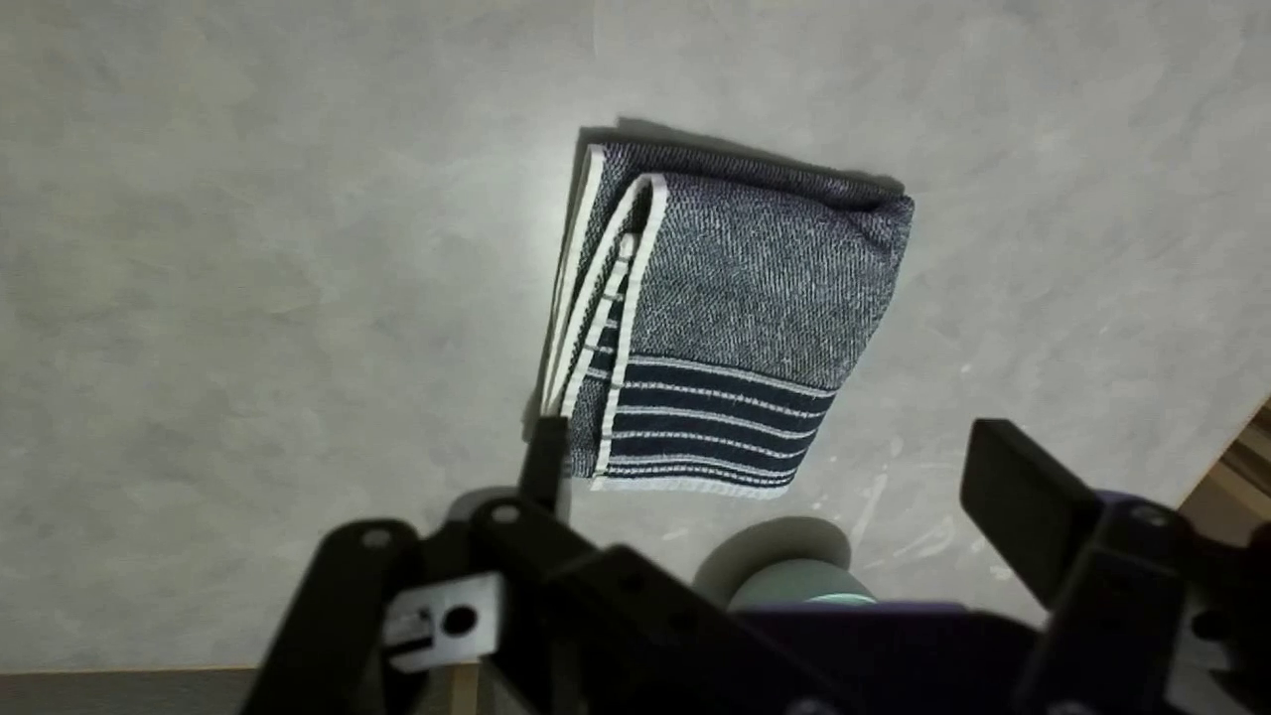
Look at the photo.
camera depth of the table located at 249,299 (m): 0.444
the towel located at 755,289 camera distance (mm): 464
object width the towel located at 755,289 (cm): 21.3
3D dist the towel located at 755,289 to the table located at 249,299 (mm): 312
